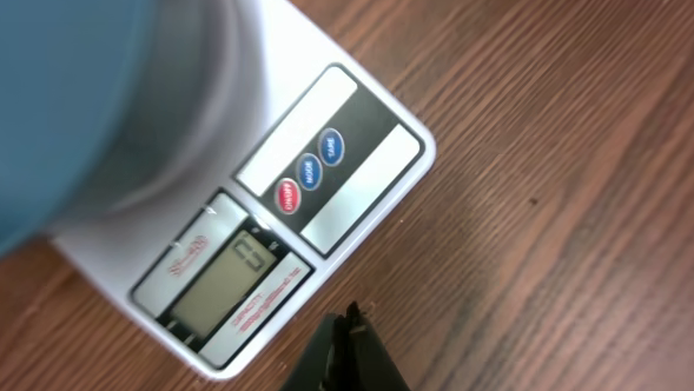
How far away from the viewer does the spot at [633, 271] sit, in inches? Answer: approximately 6.9 in
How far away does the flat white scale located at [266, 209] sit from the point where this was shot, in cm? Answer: approximately 16.9 cm
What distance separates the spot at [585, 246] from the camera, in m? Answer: approximately 0.176 m
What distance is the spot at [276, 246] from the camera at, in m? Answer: approximately 0.170 m
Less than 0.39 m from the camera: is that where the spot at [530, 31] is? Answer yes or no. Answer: yes
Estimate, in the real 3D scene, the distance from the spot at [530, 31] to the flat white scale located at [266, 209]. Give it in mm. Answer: approximately 146 mm
